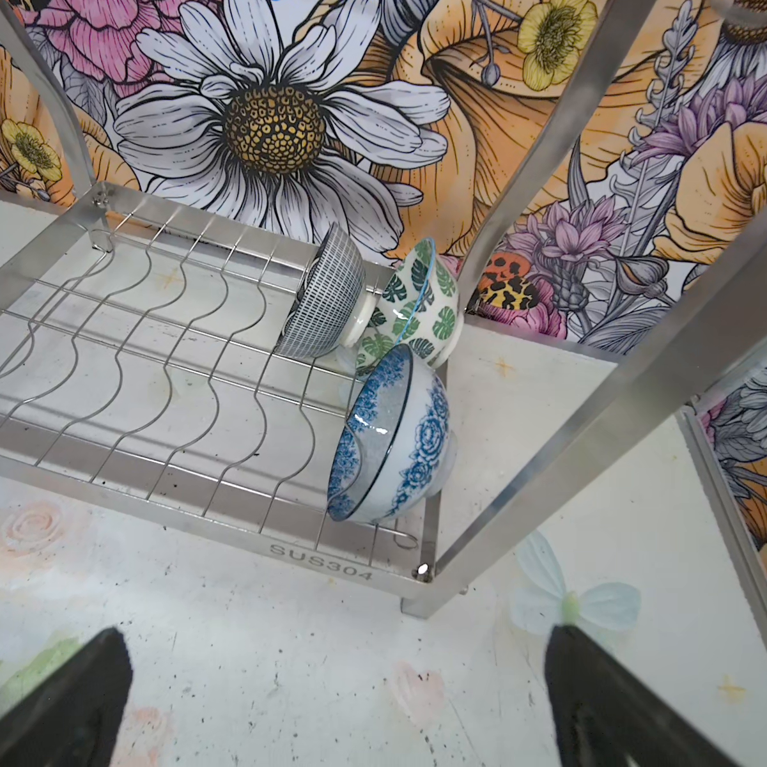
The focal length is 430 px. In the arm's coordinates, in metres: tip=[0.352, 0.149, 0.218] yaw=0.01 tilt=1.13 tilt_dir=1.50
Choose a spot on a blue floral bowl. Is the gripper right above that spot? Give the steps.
Blue floral bowl: at (395, 459)
Where the gripper would land: (278, 719)
Offset right in the picture ≈ 0.048 m
Offset up in the picture ≈ 0.103 m
Picture right, in the arm's axes = (cos(yaw), sin(yaw)) = (cos(0.01), sin(0.01)) = (1.000, 0.010)
Picture up, in the arm's axes = (-sin(yaw), cos(yaw)) = (-0.010, 1.000)
Move = offset right * picture right + offset up * picture up = 0.048 * (1.000, 0.010) + 0.103 * (-0.010, 1.000) = (0.047, 0.103) m
Goal = tip + move = (0.352, 0.149) + (0.047, 0.103) = (0.399, 0.252) m
Distance to move = sqrt(0.047^2 + 0.103^2) = 0.113 m
Lined up (within 0.02 m)? 0.113 >= 0.02, so no
